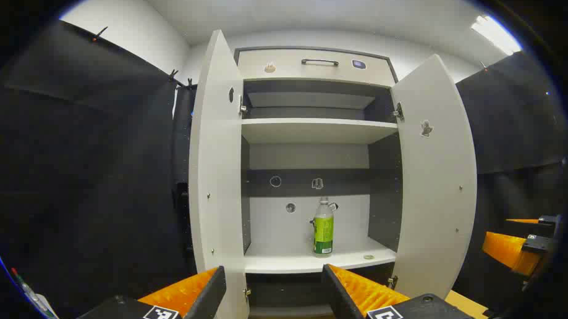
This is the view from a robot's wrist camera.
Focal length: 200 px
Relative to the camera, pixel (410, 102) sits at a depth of 17 inches.
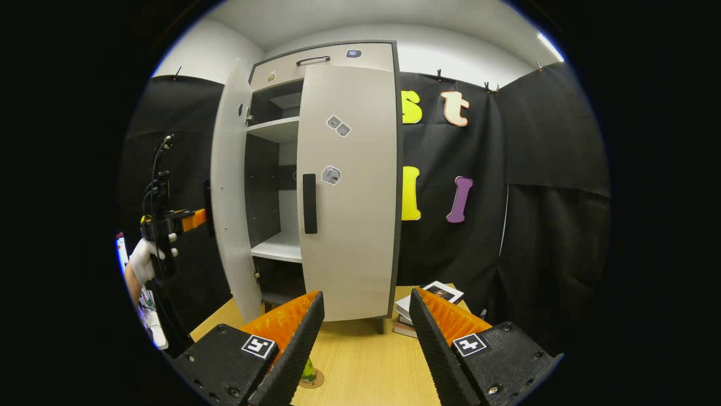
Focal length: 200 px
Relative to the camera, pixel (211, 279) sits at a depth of 31 inches.
